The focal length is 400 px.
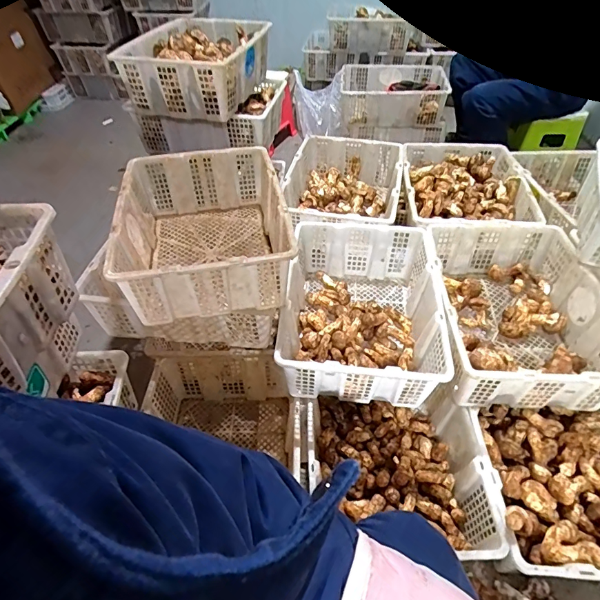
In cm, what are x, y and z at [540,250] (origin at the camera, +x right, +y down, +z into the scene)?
(67.3, -13.8, 112.8)

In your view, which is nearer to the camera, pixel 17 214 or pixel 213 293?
pixel 17 214

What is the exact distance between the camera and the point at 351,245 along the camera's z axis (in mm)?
1145

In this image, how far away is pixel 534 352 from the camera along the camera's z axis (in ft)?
3.26

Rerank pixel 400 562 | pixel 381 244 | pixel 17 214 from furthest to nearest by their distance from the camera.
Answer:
1. pixel 381 244
2. pixel 17 214
3. pixel 400 562

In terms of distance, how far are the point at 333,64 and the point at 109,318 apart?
6.823 feet

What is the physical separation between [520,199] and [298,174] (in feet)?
2.33

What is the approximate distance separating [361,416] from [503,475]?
0.33 metres

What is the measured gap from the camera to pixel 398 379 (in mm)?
817

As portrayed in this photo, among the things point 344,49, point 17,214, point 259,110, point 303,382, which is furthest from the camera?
point 344,49

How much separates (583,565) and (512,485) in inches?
6.28

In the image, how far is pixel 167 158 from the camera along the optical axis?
1.06m

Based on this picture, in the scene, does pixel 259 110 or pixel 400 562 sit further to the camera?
pixel 259 110

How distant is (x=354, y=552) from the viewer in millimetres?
335

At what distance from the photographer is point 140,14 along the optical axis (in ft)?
7.47

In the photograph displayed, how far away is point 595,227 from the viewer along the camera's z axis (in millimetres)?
930

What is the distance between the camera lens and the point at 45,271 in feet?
1.98

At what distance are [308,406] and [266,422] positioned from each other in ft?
0.67

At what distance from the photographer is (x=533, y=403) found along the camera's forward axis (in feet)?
2.89

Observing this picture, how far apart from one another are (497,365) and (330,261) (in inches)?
20.71

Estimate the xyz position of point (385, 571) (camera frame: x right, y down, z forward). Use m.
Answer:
(0.070, 0.221, 0.327)

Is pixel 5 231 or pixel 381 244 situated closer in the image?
pixel 5 231

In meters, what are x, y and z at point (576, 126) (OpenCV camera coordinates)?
(1.200, -0.752, 1.745)
